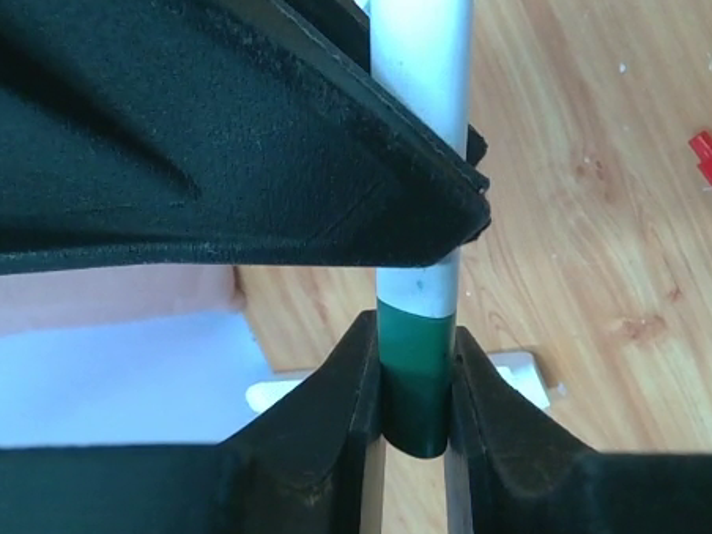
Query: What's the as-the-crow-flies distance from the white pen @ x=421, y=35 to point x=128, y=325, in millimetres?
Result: 614mm
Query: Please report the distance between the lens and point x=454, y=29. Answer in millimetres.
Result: 83mm
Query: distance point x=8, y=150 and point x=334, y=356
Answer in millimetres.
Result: 58mm
